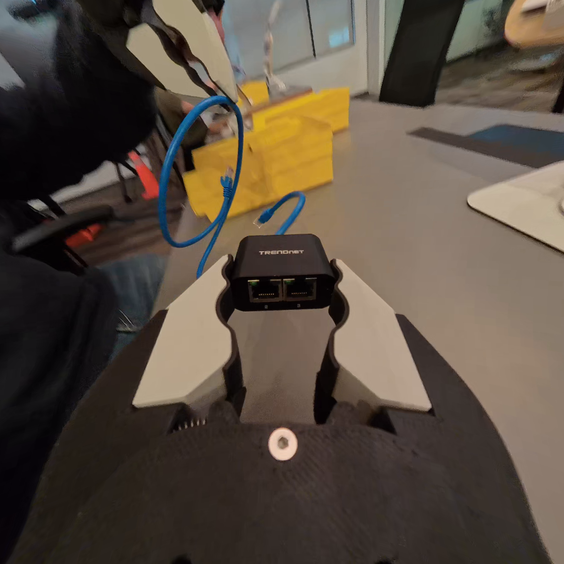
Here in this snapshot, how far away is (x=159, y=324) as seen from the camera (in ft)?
0.277

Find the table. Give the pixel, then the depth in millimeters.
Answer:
(397, 244), 299 millimeters

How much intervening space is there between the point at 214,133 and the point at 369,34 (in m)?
4.454

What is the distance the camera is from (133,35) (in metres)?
0.193

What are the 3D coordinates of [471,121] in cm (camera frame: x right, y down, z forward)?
(41.6, -35.4, 52.0)

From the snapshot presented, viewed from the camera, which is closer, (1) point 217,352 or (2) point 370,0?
(1) point 217,352

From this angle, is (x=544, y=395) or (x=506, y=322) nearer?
(x=544, y=395)

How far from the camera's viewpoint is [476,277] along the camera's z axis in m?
0.234

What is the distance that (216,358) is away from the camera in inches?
2.86

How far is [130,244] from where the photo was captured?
2371 mm

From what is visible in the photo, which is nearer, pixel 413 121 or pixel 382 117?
pixel 413 121

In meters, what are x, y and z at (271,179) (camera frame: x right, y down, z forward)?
(-0.021, -0.196, 0.454)

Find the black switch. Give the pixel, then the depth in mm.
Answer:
(280, 271), 115 mm

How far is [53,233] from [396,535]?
0.646 metres

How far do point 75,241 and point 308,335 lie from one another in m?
3.489

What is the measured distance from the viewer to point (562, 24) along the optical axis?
201 millimetres

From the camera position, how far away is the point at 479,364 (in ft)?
0.588

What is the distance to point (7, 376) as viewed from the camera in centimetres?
20.8

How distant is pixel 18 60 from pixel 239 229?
4156 millimetres

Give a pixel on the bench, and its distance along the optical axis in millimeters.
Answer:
[427,244], 285 millimeters
